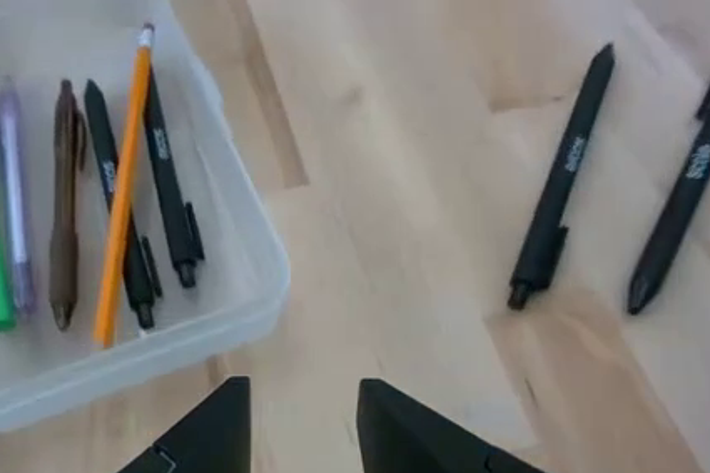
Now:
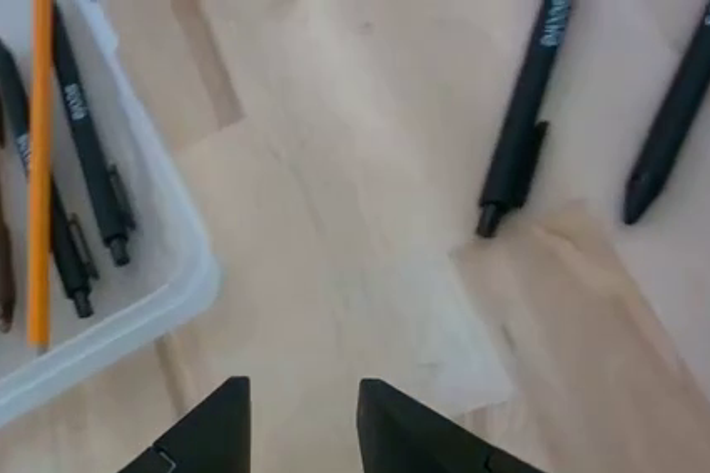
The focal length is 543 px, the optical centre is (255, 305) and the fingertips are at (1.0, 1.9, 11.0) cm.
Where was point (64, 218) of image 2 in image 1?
[136, 238]
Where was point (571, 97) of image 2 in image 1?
[586, 212]
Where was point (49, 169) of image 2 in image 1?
[129, 196]
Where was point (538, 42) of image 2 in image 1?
[562, 167]
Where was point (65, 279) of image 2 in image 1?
[131, 292]
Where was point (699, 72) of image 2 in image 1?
[682, 210]
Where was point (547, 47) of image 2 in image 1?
[569, 171]
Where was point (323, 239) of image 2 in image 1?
[374, 293]
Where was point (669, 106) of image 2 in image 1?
[659, 232]
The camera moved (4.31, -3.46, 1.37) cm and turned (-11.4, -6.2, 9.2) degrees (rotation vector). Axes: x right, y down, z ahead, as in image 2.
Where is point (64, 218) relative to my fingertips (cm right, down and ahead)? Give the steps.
Match in image 1: (136, 238)
Lens distortion: small
Without the rotation = (136, 238) rotated by (11.4, 6.2, -9.2) degrees = (175, 143)
Disparity in x = 175 - 64 = 111 px
Pixels from centre = 175 - 255 = -80 px
Depth = (focal length × move right - pixels from centre × move ahead) / disparity = (543 × 4.31 - (-80) × 1.37) / 111 = (2340.33 - (-109.6)) / 111 = 2449.93 / 111 = 22.1 cm
Right of the camera = (x - centre x) × depth / focal length = (64 - 255) × 22.1 / 543 = -7.8 cm
Down from the camera = (y - centre y) × depth / focal length = (218 - 305) × 22.1 / 543 = -3.5 cm
From the fingertips = (right, down, depth) - fingertips = (-7.8, -3.5, 22.1) - (1.0, 1.9, 11.0) = (-8.8, -5.4, 11.1) cm
Would the fingertips close on that exact spot? no
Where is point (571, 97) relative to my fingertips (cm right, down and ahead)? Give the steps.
Match in image 1: (586, 212)
Lens distortion: small
Without the rotation = (586, 212) rotated by (11.4, 6.2, -9.2) degrees = (668, 17)
Disparity in x = 668 - 571 = 97 px
Pixels from centre = 668 - 255 = 413 px
Depth = (focal length × move right - pixels from centre × move ahead) / disparity = (543 × 4.31 - 413 × 1.37) / 97 = (2340.33 - 565.81) / 97 = 1774.52 / 97 = 18.3 cm
Right of the camera ≈ 10.8 cm
Down from the camera ≈ -7.1 cm
From the fingertips = (right, down, depth) - fingertips = (10.8, -7.1, 18.3) - (1.0, 1.9, 11.0) = (9.8, -9.0, 7.3) cm
Would the fingertips close on that exact spot? no
